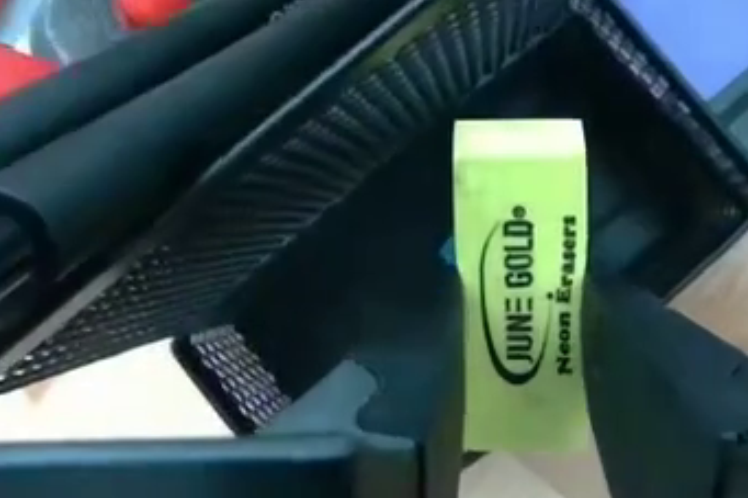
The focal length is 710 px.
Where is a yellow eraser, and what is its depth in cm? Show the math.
Position in the image: (518, 156)
Edges: (520, 121), (520, 450)
Apparent span = 450 - 121 = 329 px
Actual span ≈ 4.5 cm
Depth = focal length × actual span / apparent span = 710 × 4.5 / 329 = 9.7 cm
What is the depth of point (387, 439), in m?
0.059
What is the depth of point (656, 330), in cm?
8.2
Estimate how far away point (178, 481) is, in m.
0.034
